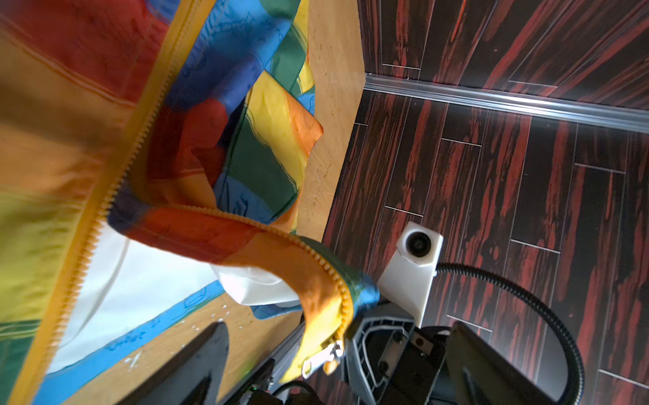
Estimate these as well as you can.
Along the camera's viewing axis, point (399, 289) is 8 inches out.
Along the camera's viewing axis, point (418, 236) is 8 inches out.
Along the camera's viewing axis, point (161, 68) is 6 inches out.
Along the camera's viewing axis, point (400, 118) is 28 inches out.
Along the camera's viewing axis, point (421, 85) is 27 inches out.
